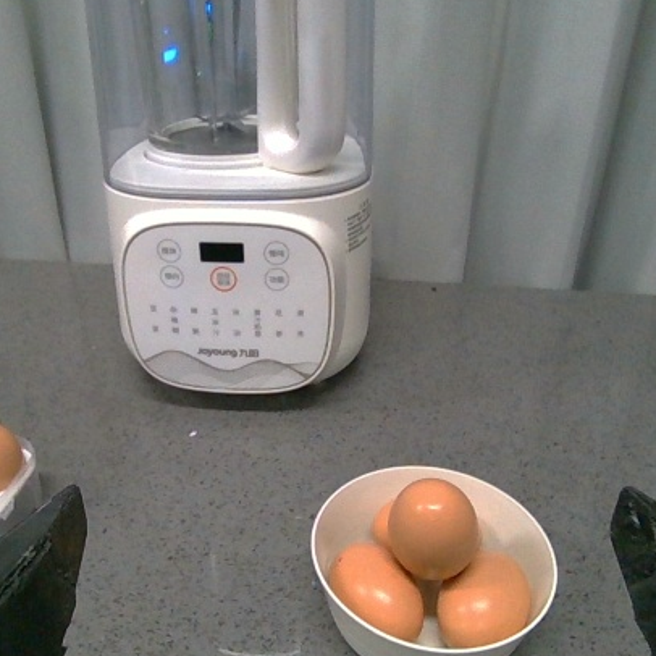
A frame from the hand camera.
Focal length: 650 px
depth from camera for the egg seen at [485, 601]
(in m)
0.304 meters.
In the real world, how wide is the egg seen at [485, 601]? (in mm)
47 millimeters.
